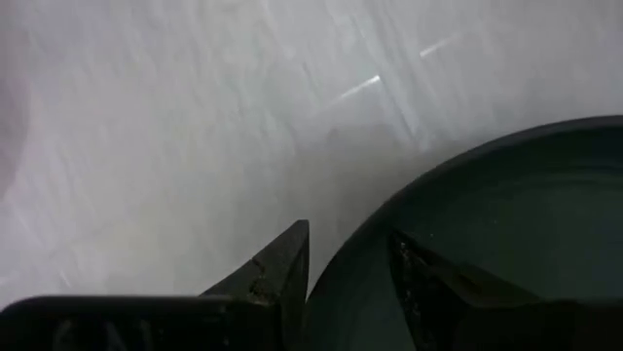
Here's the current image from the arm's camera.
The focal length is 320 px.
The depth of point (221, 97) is 0.13 meters.
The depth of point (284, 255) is 0.08 meters.
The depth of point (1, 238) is 0.16 meters.
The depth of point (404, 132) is 0.12 meters.
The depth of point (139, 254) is 0.15 meters.
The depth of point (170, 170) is 0.14 meters.
